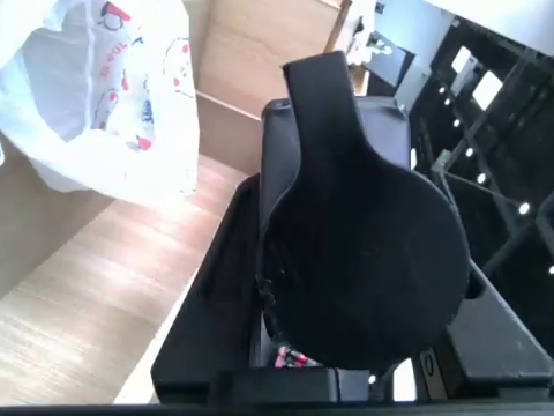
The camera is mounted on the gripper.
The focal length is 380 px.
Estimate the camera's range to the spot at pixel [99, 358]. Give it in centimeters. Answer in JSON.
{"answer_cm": 47}
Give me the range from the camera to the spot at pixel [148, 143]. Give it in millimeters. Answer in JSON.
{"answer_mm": 522}
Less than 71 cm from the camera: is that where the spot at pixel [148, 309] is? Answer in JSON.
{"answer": true}
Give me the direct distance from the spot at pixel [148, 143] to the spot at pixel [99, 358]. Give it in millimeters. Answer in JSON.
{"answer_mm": 283}
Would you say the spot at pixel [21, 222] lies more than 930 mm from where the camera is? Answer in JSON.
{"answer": false}
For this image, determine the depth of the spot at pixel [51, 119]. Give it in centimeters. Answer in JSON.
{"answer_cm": 44}
